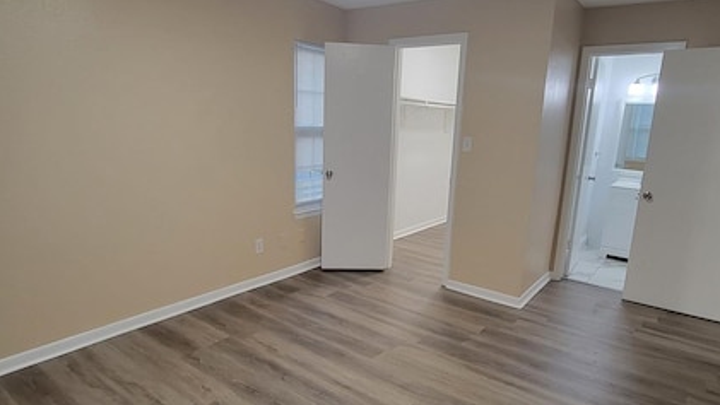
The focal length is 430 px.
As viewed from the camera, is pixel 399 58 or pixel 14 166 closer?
pixel 14 166

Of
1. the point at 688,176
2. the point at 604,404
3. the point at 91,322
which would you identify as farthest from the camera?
the point at 688,176

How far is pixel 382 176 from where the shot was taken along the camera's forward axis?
12.8 ft

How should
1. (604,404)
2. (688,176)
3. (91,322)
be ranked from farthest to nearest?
1. (688,176)
2. (91,322)
3. (604,404)

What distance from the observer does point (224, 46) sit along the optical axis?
309 cm

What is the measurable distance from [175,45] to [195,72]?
0.20 m

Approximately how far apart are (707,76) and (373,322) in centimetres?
293

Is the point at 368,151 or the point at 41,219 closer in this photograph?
the point at 41,219

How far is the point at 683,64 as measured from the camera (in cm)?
308

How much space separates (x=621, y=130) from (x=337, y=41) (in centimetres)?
337

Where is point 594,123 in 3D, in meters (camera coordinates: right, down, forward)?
(2.11, -0.70, 3.83)

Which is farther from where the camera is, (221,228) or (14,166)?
(221,228)

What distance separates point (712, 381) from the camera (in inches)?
92.5

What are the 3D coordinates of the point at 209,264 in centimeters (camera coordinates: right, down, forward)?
(-110, 46, 324)

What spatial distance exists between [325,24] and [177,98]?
1565mm

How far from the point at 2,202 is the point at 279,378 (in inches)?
65.2

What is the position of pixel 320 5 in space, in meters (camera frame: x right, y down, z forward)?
(-0.32, -1.64, 3.76)

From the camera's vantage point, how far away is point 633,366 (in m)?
2.50

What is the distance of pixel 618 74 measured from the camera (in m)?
4.76

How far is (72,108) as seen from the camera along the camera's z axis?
8.05ft

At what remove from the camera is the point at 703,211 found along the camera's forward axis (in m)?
3.10

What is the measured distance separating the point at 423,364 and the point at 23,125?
2471 millimetres

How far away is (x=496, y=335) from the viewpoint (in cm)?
284
